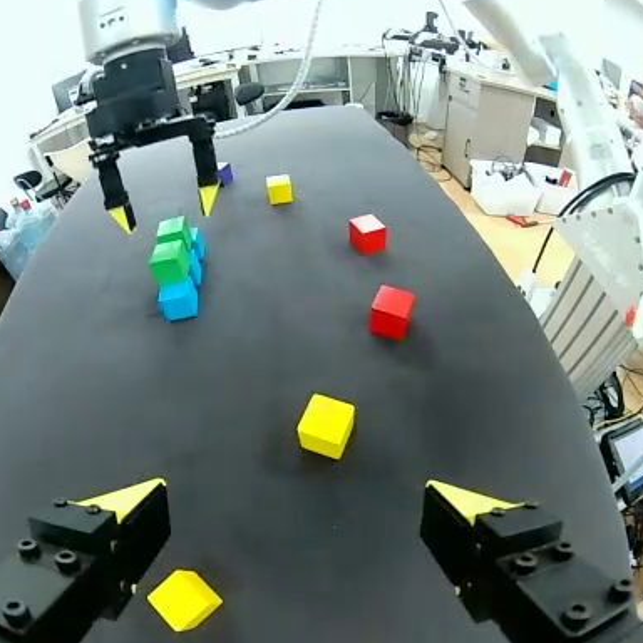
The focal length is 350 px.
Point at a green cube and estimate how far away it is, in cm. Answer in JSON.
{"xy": [168, 262], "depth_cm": 30.5}
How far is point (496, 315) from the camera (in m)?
0.302
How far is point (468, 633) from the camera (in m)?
0.157
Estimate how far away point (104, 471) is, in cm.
25.3
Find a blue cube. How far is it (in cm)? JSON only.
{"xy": [180, 298], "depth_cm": 31.8}
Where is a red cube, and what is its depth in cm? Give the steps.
Pixel: (390, 308)
Edge pixels: (385, 337), (397, 288)
Size in the image = sqrt((397 - 385)^2 + (337 - 288)^2) = 50 px
Actual size ≈ 4.3 cm
Distance = focal length * actual size / size in the image = 350 * 4.3 / 50 = 30.1 cm
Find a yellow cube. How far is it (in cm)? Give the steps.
Pixel: (324, 429)
Edge pixels: (316, 453), (334, 399)
Size in the image = sqrt((334 - 316)^2 + (453 - 399)^2) = 57 px
Actual size ≈ 3.9 cm
Distance = focal length * actual size / size in the image = 350 * 3.9 / 57 = 23.9 cm
